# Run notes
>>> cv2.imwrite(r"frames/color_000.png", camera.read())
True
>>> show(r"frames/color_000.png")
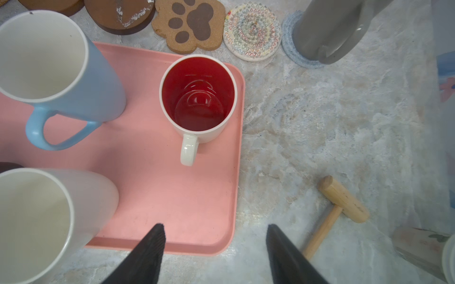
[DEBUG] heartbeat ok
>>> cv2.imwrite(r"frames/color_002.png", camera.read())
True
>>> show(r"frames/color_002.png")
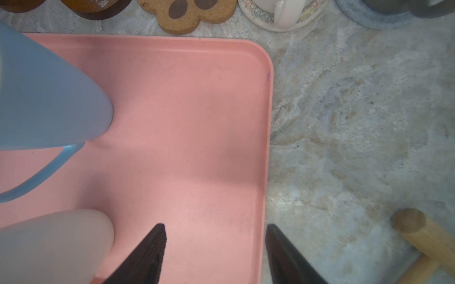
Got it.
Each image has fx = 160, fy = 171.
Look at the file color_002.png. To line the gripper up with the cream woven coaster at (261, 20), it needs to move 4.8 cm right.
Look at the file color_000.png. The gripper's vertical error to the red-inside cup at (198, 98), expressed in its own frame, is 3.5 cm up.
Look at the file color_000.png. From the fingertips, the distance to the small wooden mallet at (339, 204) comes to 23.8 cm.
